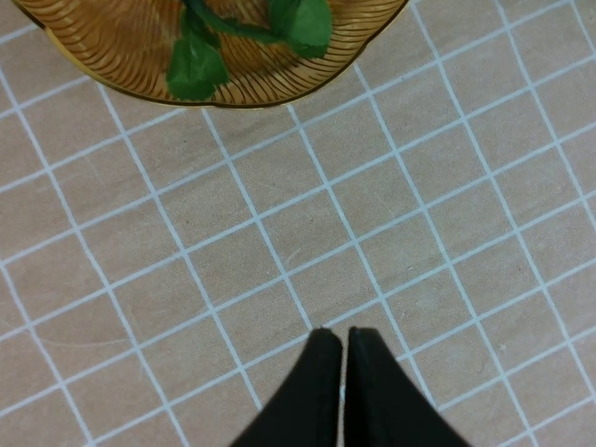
Straight-line distance, the point at <444, 220> to the amber plate at <119, 67>: 20.9 centimeters.
The depth of the amber plate at <119, 67> is 31.8 centimeters.
The distance from the point at <523, 125> to the point at <19, 35> is 30.7 centimeters.
The estimated distance from the point at <164, 400> to the point at <214, 352> is 3.9 centimeters.
The estimated depth of the point at <19, 35> from the camera is 33.9 centimeters.
